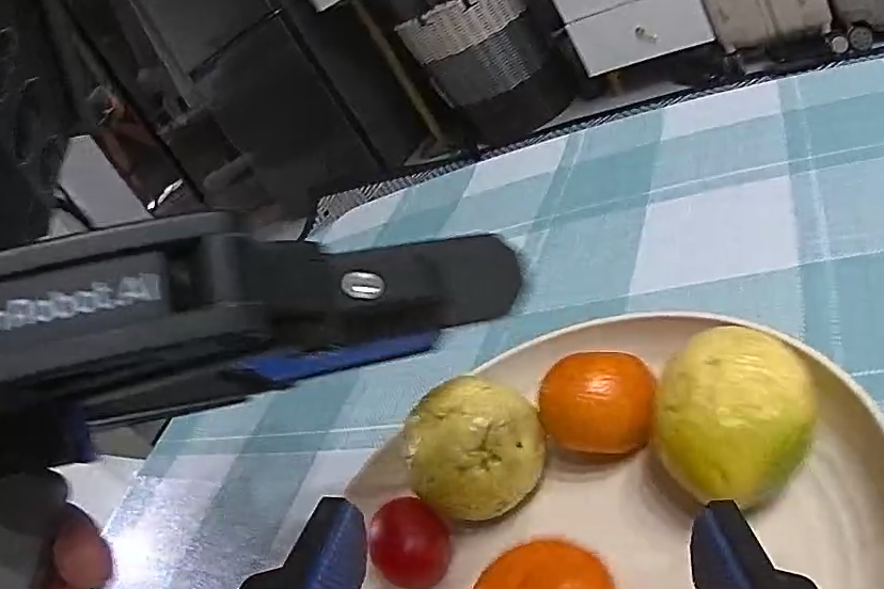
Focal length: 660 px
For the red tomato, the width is 3 cm.
